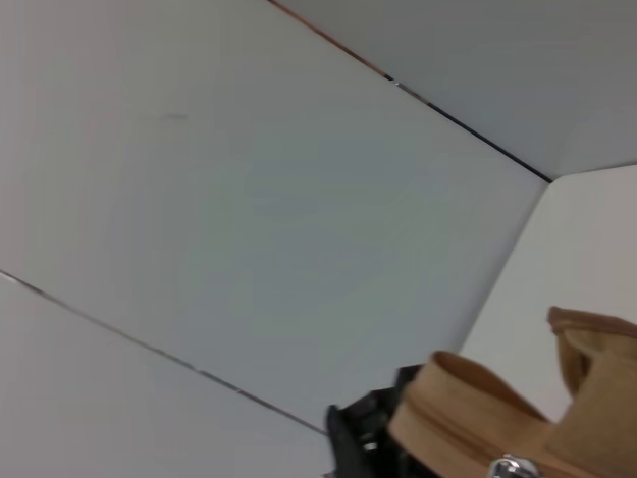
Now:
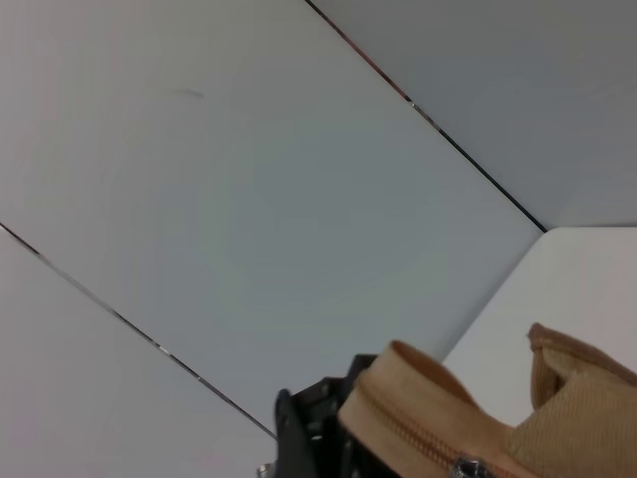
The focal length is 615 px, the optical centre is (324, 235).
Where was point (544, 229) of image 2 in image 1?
[549, 180]
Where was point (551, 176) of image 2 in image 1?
[546, 129]
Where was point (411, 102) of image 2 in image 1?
[394, 81]
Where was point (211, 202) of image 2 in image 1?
[215, 217]
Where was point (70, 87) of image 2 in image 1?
[56, 131]
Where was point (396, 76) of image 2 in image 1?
[374, 58]
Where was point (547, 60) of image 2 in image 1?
[521, 18]
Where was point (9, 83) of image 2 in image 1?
out of view
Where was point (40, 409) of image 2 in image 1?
[90, 448]
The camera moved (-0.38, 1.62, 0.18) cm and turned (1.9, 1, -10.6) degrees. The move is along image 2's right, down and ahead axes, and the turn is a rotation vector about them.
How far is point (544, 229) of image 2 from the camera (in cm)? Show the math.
Same point in image 1: (549, 180)
Lens distortion: small
Without the rotation = (549, 180) rotated by (-1.9, -1, 10.6) degrees = (541, 242)
Shift in y = 242 − 229 = 13 px
Pixels from centre = 242 − 235 = 7 px
Depth = (focal length × move down − pixels from centre × move ahead) / shift = (615 × 1.62 − 7 × 0.18) / 13 = (996.3 − 1.26) / 13 = 995.04 / 13 = 76.5 cm
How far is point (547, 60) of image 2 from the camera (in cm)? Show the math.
Same point in image 1: (521, 18)
Lens distortion: small
Without the rotation = (521, 18) rotated by (-1.9, -1, 10.6) degrees = (541, 80)
Shift in y = 80 − 60 = 20 px
Pixels from centre = 80 − 235 = -155 px
Depth = (focal length × move down − pixels from centre × move ahead) / shift = (615 × 1.62 − (-155) × 0.18) / 20 = (996.3 − (-27.9)) / 20 = 1024.2 / 20 = 51.2 cm
